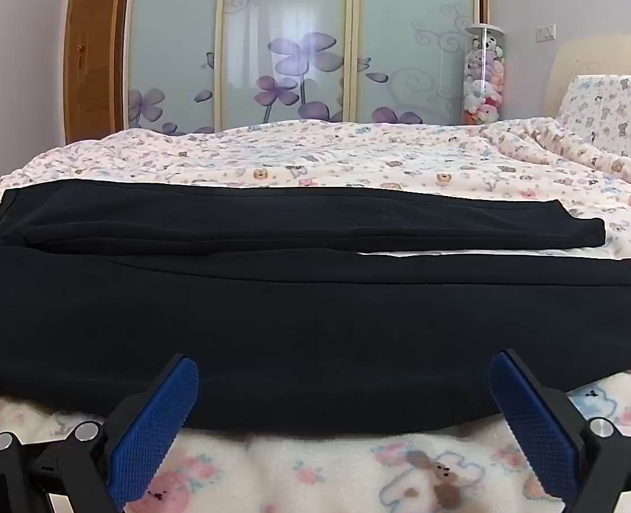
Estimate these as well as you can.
Which is nearer to the camera, would you say: the bear-print bed near (345, 499) or the dark pants near (287, 305)?
A. the bear-print bed
B. the dark pants
Answer: A
In this picture, how far from the camera is point (127, 21)?
A. 39 in
B. 130 in
C. 72 in
Answer: C
Point (216, 81) is how far from the camera?
A. 844 in
B. 80 in
C. 385 in
D. 176 in
Answer: B
What's the depth of point (574, 11) in this frame?
A. 6 in
B. 11 in
C. 38 in
D. 21 in
Answer: C
